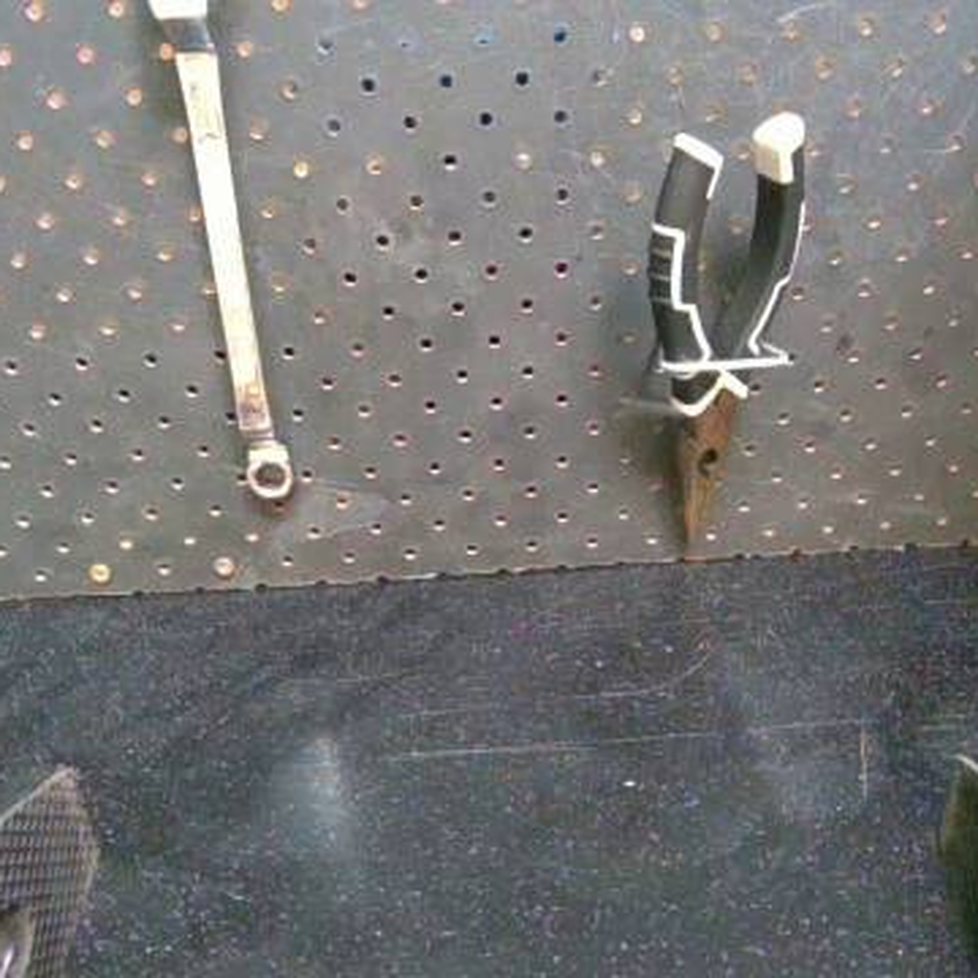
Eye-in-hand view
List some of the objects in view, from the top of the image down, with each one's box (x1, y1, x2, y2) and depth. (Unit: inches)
silver metal wrench: [149, 0, 293, 500]; 14.1 in
black and white pliers: [647, 111, 804, 541]; 12.1 in

